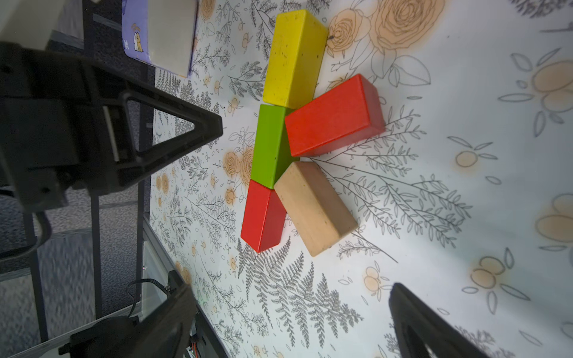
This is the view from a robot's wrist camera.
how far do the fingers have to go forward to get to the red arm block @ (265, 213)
The red arm block @ (265, 213) is 8 centimetres ahead.
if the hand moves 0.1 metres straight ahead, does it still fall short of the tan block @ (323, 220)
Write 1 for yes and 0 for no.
0
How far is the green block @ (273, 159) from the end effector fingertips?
My estimate: 9 centimetres.
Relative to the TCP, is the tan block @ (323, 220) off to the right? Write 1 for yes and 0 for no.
1
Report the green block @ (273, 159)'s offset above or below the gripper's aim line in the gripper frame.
The gripper's vertical error to the green block @ (273, 159), expressed in its own frame, is 3 centimetres up.
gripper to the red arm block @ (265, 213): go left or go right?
Left.
